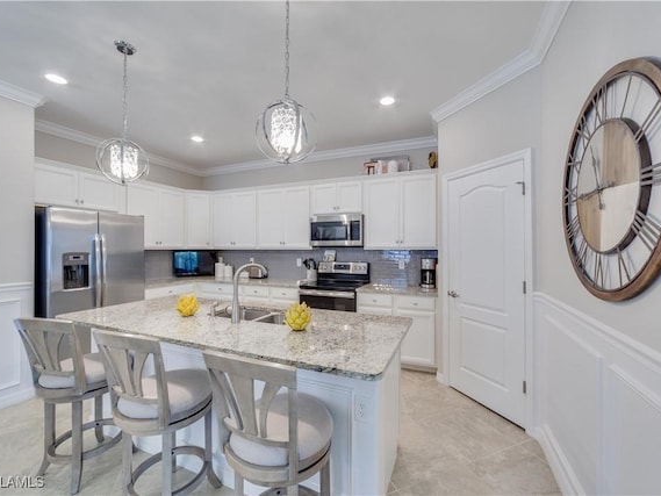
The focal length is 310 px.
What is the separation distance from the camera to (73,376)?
1.72 m

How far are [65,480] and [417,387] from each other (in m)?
2.74

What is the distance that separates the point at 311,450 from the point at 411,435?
1445 millimetres

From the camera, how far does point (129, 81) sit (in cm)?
262

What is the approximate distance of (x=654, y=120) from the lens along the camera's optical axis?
97cm

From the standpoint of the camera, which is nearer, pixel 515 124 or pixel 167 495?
pixel 167 495

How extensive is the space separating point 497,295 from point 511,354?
471mm

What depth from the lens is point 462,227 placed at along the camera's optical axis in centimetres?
288

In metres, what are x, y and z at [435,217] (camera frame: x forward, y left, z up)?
(3.58, -1.23, 0.35)

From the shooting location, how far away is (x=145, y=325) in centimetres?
186

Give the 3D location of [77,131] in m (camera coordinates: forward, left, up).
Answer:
(3.73, 3.03, 1.39)

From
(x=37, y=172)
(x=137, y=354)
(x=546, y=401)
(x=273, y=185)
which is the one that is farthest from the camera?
(x=273, y=185)

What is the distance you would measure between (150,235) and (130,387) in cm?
334

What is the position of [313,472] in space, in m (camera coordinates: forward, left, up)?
(1.20, 0.07, -0.87)

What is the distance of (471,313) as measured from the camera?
279cm

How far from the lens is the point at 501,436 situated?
2.26m

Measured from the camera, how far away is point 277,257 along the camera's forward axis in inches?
192

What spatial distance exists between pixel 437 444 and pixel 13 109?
453cm

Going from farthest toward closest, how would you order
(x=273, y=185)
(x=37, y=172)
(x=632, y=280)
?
(x=273, y=185), (x=37, y=172), (x=632, y=280)

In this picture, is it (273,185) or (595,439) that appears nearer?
(595,439)

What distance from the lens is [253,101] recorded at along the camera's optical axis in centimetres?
299

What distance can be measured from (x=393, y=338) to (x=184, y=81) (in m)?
2.66
